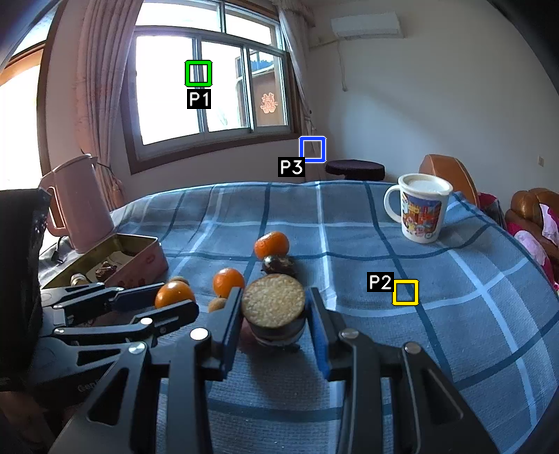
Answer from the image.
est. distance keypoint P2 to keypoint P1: 177 cm
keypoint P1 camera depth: 117 cm
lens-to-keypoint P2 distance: 21 cm
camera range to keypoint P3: 229 cm
